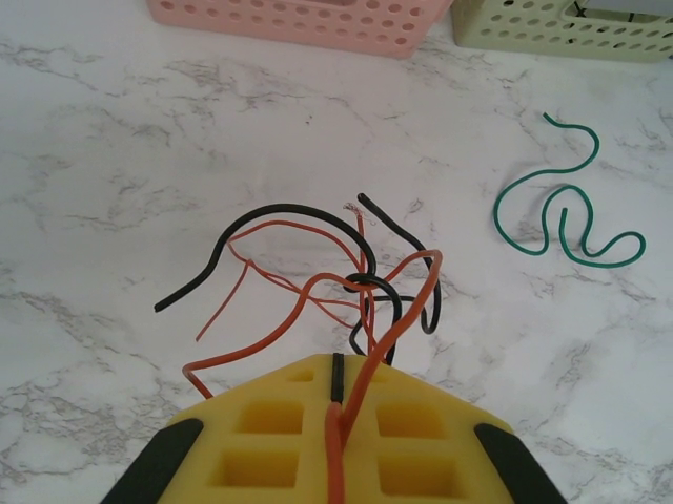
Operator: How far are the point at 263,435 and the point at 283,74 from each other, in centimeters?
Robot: 28.8 centimeters
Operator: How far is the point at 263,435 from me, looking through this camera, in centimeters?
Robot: 6.1 centimeters
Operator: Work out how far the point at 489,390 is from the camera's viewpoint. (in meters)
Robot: 0.281 meters
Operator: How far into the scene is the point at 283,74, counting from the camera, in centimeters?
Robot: 30.1 centimeters
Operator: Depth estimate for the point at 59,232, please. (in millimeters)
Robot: 255 millimeters
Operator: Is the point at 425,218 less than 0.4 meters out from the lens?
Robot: yes
